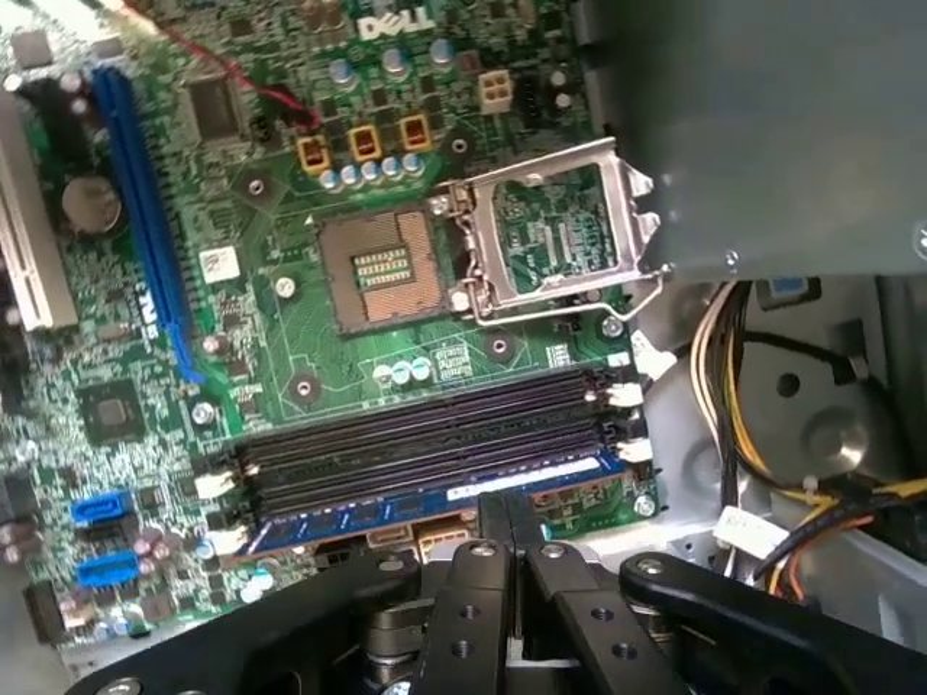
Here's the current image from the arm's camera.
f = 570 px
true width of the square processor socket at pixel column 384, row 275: 3.9 centimeters.
